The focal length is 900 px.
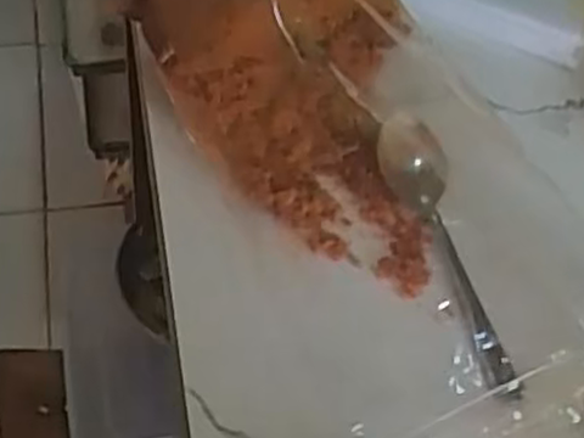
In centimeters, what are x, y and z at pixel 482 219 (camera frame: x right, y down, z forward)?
(10.8, 0.0, 51.7)

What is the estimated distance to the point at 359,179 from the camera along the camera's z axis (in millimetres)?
521

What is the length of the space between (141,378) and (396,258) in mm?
660

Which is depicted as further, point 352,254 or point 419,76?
point 419,76

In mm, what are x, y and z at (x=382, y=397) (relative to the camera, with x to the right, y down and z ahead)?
(44, 87, 450)

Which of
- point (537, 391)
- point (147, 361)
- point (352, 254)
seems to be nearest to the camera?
point (537, 391)

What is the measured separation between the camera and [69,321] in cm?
141.1

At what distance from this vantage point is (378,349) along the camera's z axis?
46.7cm

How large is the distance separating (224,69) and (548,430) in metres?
0.262

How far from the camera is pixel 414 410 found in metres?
0.439

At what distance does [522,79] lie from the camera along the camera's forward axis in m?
0.591

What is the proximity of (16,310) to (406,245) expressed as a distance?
1.083 m

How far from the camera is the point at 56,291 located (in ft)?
4.731

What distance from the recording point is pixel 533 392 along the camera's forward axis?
44.8 cm

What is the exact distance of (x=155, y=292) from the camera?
0.921 m

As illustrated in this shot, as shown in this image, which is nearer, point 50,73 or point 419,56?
point 419,56

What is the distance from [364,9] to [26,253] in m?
1.073

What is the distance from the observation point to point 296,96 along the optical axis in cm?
54.1

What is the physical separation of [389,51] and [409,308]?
0.171m

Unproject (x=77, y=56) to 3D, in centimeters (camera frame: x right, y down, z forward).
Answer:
(-19.7, -14.9, 81.3)

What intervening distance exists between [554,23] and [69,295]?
1007 millimetres

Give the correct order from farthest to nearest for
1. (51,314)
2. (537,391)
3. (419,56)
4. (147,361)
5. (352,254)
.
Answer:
(51,314), (147,361), (419,56), (352,254), (537,391)

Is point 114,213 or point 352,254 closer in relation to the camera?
point 352,254
